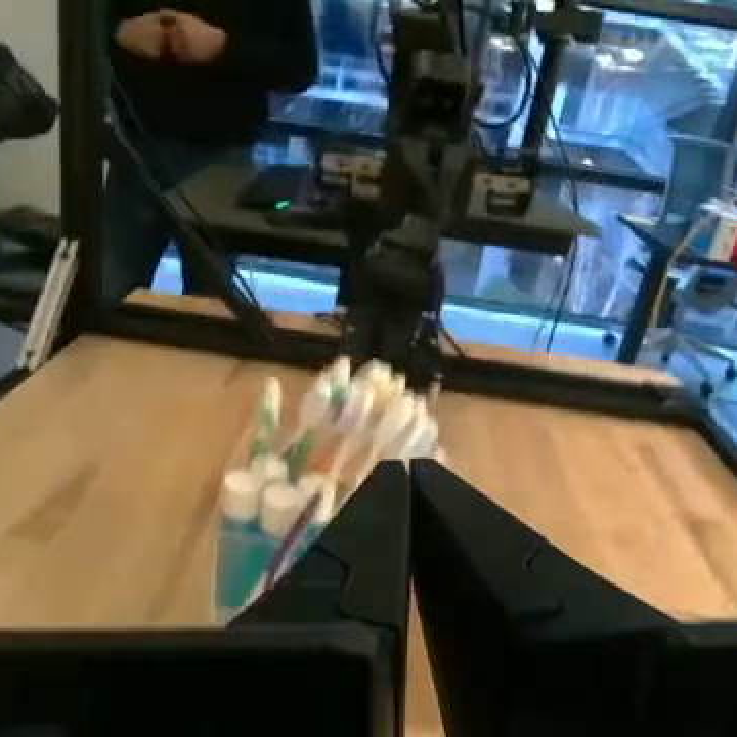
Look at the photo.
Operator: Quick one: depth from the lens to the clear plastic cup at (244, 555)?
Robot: 14.0in
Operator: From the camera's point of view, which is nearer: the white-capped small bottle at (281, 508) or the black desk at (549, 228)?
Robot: the white-capped small bottle
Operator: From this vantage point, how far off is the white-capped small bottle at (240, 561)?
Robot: 13.9in
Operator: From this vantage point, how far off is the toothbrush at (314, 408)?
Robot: 14.0in
